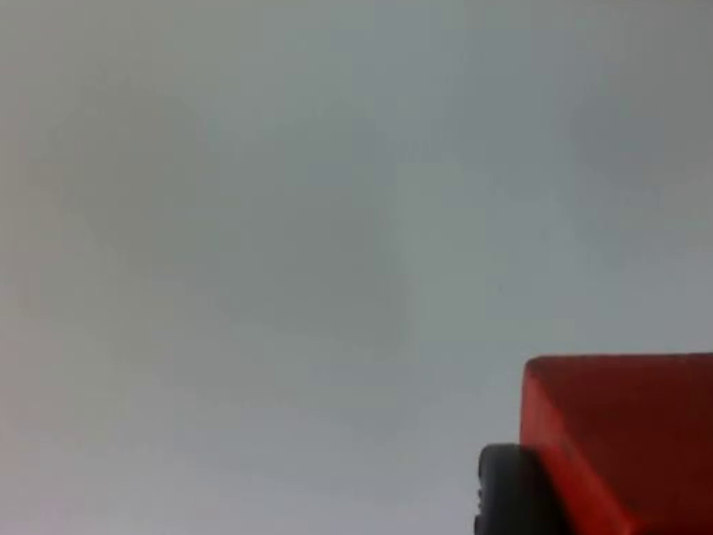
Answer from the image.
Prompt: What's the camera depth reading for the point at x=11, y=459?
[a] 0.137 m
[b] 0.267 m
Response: b

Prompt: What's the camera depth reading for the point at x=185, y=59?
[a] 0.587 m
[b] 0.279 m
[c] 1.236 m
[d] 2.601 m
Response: b

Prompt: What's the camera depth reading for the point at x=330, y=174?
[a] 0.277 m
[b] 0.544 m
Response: a

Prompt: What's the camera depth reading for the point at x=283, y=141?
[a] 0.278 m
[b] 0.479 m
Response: a

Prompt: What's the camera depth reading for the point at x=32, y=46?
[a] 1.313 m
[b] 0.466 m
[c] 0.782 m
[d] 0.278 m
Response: d

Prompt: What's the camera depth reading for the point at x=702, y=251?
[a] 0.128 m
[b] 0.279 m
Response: b

